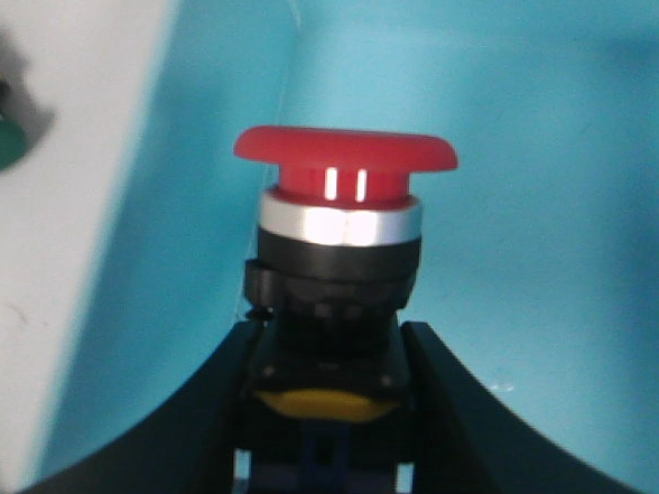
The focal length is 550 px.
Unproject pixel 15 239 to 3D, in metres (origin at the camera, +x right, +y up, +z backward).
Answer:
(-0.149, 0.004, -0.265)

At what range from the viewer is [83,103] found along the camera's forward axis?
0.907 ft

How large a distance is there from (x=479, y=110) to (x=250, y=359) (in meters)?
0.187

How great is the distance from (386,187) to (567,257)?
0.161 m

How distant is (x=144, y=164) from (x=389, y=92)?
135 millimetres

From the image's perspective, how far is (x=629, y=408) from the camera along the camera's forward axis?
0.714ft

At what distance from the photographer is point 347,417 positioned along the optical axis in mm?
86

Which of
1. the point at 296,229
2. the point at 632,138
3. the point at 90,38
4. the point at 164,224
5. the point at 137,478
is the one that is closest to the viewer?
the point at 137,478

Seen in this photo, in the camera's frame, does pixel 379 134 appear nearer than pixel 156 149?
Yes

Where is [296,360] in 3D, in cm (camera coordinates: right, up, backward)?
(-0.6, -1.9, -9.5)

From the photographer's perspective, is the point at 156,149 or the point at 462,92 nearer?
the point at 156,149

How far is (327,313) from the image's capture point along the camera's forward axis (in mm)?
94

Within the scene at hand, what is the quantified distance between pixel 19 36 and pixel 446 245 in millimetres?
246

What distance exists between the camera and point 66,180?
0.268 m

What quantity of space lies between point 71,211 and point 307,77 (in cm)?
12.9

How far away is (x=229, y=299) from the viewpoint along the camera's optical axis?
0.747 ft

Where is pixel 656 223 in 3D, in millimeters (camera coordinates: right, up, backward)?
(133, 10, -226)

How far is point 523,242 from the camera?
0.232 meters

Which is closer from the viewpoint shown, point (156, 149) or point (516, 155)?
point (156, 149)

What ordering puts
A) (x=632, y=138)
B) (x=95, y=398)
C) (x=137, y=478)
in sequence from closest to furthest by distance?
(x=137, y=478)
(x=95, y=398)
(x=632, y=138)

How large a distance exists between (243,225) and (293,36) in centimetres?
9.3

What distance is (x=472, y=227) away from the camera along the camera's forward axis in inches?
9.29

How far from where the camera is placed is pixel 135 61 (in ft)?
0.915
